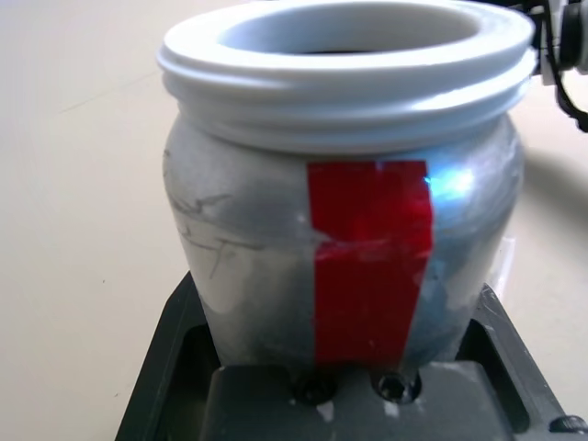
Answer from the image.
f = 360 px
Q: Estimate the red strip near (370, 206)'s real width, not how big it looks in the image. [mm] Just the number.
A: 18
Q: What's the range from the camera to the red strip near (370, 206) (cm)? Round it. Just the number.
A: 5
